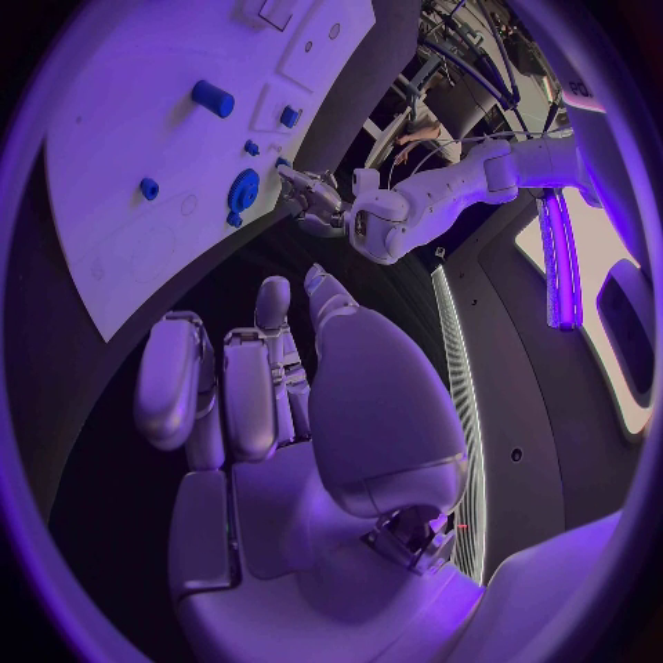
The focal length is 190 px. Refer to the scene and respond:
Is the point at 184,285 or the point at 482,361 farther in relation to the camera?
the point at 482,361

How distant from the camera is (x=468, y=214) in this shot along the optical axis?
2145mm

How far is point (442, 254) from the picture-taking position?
241.5cm

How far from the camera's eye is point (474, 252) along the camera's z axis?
6.712 feet

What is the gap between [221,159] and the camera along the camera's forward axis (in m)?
0.161

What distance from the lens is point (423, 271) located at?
246.9 centimetres

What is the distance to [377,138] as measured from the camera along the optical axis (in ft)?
4.031

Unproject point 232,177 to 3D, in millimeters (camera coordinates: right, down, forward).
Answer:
(-127, -167, 201)

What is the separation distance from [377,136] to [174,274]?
5.779 ft

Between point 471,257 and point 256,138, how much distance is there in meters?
2.879

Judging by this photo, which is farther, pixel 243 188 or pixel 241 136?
pixel 243 188

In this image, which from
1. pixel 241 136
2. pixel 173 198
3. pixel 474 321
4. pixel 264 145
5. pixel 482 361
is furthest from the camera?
pixel 474 321

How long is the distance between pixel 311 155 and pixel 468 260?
8.807ft

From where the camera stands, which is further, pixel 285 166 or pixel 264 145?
pixel 285 166

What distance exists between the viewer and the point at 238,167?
197 mm

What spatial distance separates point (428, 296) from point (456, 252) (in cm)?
104.3

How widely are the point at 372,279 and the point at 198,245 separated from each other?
1.309m

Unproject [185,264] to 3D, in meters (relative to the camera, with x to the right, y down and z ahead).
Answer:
(-0.204, -0.078, 0.218)

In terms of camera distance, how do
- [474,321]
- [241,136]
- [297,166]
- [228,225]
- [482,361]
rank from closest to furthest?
[241,136] < [228,225] < [297,166] < [482,361] < [474,321]

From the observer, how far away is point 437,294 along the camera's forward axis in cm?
230.7

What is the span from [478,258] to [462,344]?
3.795ft

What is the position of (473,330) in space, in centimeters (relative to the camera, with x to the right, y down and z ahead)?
(144.5, -0.6, 150.1)

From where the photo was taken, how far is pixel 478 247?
1.997 meters
